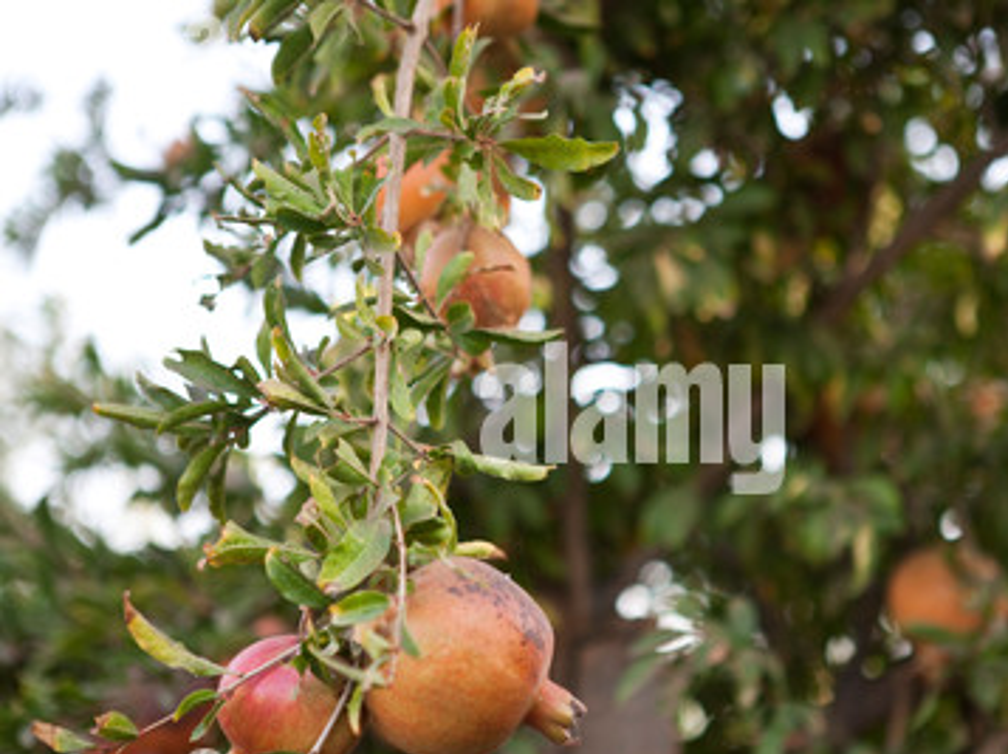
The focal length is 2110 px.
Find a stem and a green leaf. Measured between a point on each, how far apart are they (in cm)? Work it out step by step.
Stem: pixel (399, 591), depth ~ 81.1 cm
Green leaf: pixel (563, 153), depth ~ 91.1 cm
Offset in the image plane ~ 19.2 cm
Depth offset = 91.1 - 81.1 = 10.0 cm
Total distance = sqrt(offset in the image plane**2 + depth offset**2) = sqrt(19.2**2 + 10.0**2) = 21.6 cm
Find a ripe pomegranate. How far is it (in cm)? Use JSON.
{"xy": [470, 667], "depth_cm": 83.0}
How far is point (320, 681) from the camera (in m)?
0.85
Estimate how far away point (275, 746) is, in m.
0.85
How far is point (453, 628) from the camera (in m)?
0.83
